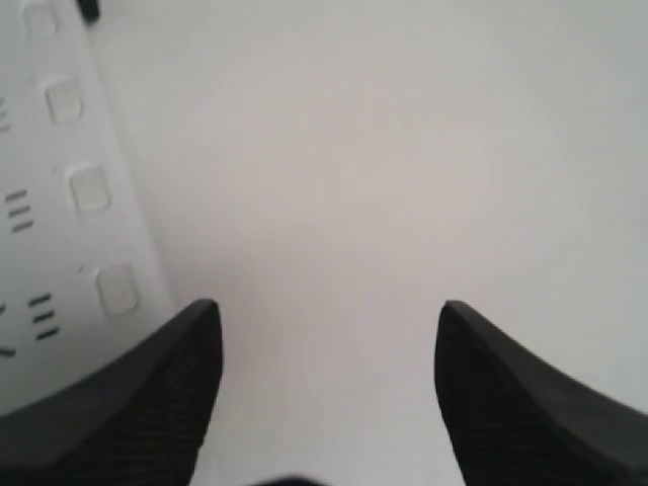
Question: Give the pixel coordinates of a power strip.
Answer: [41, 203]

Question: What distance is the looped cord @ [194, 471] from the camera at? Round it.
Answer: I can't spot any looped cord.

Question: Which is the closer of the two, the point at [131, 169] or the point at [523, 439]?
Answer: the point at [523, 439]

